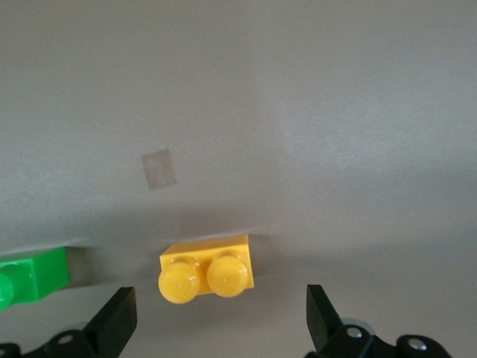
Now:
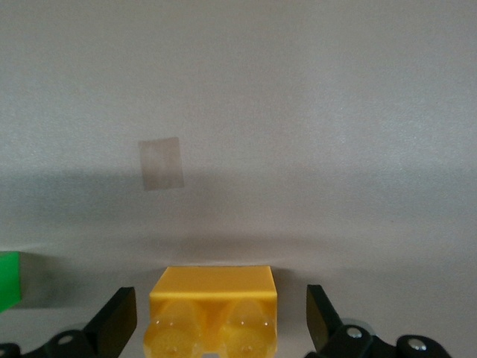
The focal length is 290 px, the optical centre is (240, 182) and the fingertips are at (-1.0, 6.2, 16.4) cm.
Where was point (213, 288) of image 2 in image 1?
[203, 249]
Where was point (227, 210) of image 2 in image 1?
[211, 197]
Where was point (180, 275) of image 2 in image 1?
[181, 246]
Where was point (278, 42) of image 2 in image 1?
[230, 72]
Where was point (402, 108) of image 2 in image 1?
[328, 106]
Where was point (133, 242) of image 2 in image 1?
[146, 229]
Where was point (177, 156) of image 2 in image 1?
[169, 162]
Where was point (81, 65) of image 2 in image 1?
[95, 107]
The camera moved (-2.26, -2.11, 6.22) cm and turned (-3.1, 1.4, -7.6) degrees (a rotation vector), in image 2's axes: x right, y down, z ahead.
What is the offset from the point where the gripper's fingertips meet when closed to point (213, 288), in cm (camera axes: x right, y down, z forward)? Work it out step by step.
In image 1: (203, 249)
Lens distortion: small
With the camera's turn undone = (203, 249) rotated by (3.1, -1.4, 7.6) degrees = (189, 227)
Disparity in y = 227 - 288 = -61 px
Pixels from centre = 227 - 182 = 45 px
Depth = (focal length × move down - pixels from centre × move ahead) / disparity = (290 × (-2.11) - 45 × 6.22) / (-61) = (-611.9 - 279.9) / (-61) = -891.8 / (-61) = 14.6 cm
Right of the camera = (x - centre x) × depth / focal length = (213 - 240) × 14.6 / 290 = -1.4 cm
Down from the camera = (y - centre y) × depth / focal length = (288 - 182) × 14.6 / 290 = 5.3 cm
Offset = (right, down, depth) - fingertips = (-1.4, 5.3, 14.6) - (-1.0, 6.2, 16.4) = (-0.4, -0.9, -1.8) cm
Between the fingers? yes
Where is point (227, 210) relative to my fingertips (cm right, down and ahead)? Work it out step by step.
In image 1: (211, 197)
Lens distortion: small
With the camera's turn undone = (211, 197) rotated by (3.1, -1.4, 7.6) degrees = (203, 177)
Disparity in y = 177 - 210 = -33 px
Pixels from centre = 177 - 182 = -5 px
Depth = (focal length × move down - pixels from centre × move ahead) / disparity = (290 × (-2.11) - (-5) × 6.22) / (-33) = (-611.9 - (-31.1)) / (-33) = -580.8 / (-33) = 17.6 cm
Right of the camera = (x - centre x) × depth / focal length = (227 - 240) × 17.6 / 290 = -0.8 cm
Down from the camera = (y - centre y) × depth / focal length = (210 - 182) × 17.6 / 290 = 1.7 cm
Offset = (right, down, depth) - fingertips = (-0.8, 1.7, 17.6) - (-1.0, 6.2, 16.4) = (0.2, -4.5, 1.2) cm
Between the fingers? no
